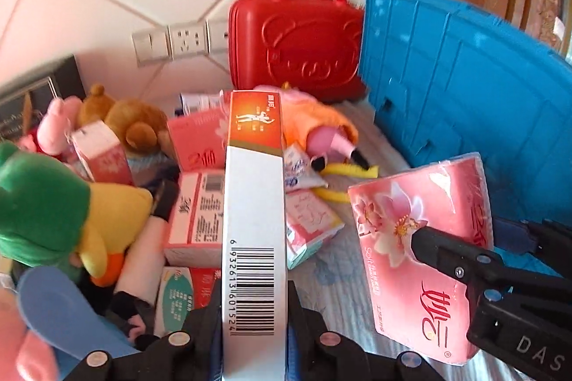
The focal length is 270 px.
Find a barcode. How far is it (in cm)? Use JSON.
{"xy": [254, 256], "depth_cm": 9.0}
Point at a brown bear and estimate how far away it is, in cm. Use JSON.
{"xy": [129, 123], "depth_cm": 34.4}
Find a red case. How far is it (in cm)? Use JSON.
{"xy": [297, 40], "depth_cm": 40.0}
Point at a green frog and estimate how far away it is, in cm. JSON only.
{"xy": [32, 207], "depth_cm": 16.3}
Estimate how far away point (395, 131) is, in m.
0.372
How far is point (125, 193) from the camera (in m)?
0.254
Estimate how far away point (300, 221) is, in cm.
27.1
